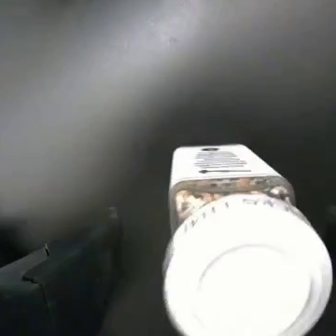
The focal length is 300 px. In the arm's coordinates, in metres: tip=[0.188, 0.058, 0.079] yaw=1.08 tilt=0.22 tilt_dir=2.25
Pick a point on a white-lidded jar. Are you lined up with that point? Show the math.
White-lidded jar: at (247, 266)
Where the gripper would land: (222, 223)
Gap right in the picture: about 0.000 m
Gap up in the picture: about -0.001 m
Picture right, in the arm's axes = (cos(yaw), sin(yaw)) = (cos(1.08), sin(1.08)) = (0.471, 0.882)
Picture up, in the arm's axes = (-sin(yaw), cos(yaw)) = (-0.882, 0.471)
Move = gap right * picture right + gap up * picture up = 0.000 * (0.471, 0.882) + (-0.001) * (-0.882, 0.471) = (0.001, 0.000) m
Target = tip + move = (0.188, 0.058) + (0.001, 0.000) = (0.189, 0.058) m
Distance to move = sqrt(0.001^2 + 0.000^2) = 0.001 m
Lined up (within 0.02 m)? 0.001 < 0.02, so yes
